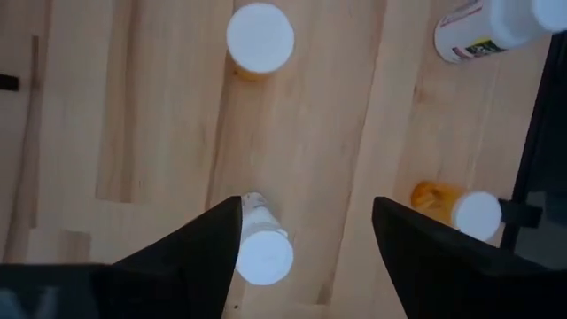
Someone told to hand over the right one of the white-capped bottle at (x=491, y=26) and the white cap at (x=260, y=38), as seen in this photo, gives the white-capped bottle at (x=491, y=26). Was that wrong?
No

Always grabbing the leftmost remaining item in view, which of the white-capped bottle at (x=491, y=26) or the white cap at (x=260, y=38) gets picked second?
The white-capped bottle

